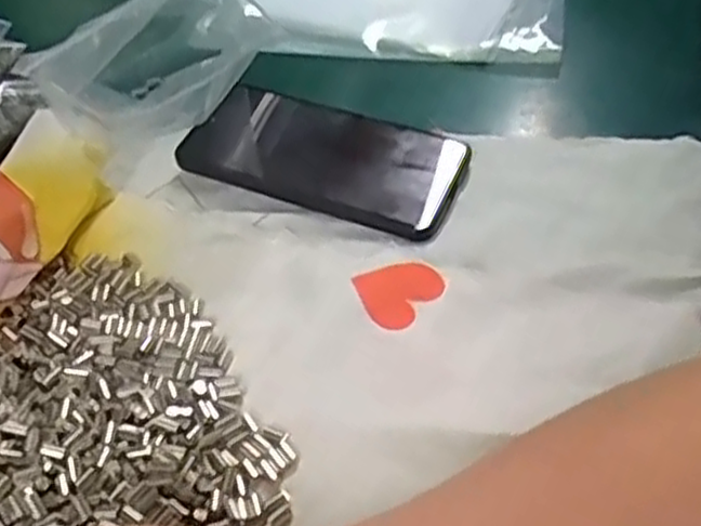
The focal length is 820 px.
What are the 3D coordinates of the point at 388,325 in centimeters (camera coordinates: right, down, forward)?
(1.9, 3.1, 40.8)

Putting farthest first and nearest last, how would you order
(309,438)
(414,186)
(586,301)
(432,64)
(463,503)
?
(432,64) > (414,186) > (586,301) > (309,438) > (463,503)

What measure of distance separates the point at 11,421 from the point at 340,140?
244 mm

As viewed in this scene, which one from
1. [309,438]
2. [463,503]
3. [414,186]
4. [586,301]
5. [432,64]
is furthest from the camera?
[432,64]

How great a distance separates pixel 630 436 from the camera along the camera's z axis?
10.80 inches

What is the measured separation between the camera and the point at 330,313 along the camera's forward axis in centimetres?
41.4

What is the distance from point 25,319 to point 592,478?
11.02 inches

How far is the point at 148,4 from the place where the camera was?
39.6cm

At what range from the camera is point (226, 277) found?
0.43 metres

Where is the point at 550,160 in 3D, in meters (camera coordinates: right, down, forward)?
(0.115, -0.059, 0.475)

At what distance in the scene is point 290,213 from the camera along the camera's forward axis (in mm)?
460

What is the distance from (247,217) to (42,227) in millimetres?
111

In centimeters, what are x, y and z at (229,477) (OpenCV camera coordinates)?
(-5.2, 9.2, 35.0)

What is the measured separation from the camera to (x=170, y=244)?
453 mm

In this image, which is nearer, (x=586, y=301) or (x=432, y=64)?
(x=586, y=301)

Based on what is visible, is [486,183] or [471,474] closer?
[471,474]

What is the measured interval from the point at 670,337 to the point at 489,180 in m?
0.13

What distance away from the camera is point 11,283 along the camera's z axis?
1.351 ft

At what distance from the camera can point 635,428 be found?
0.907 feet

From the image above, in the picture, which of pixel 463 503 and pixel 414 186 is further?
pixel 414 186

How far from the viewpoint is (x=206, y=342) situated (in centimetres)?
40.3

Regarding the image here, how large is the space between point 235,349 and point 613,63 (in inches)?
21.79

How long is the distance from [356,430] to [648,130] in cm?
59.6
